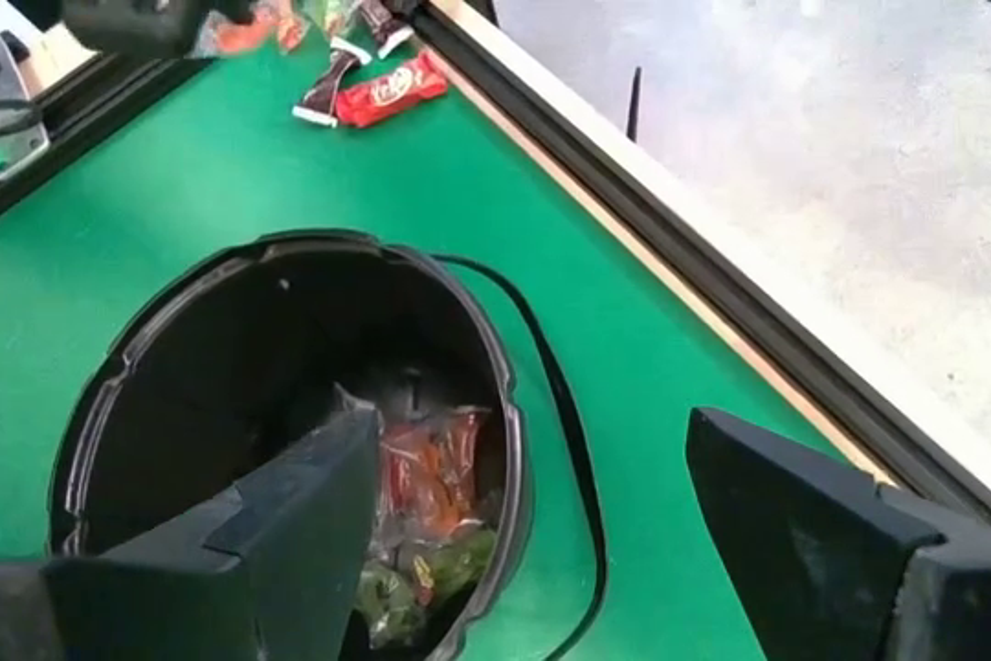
(1) How far away from the fingertips is the black bucket at (x=166, y=395)? Round it. Reply in plain English.
Solution: Estimated at 21 centimeters.
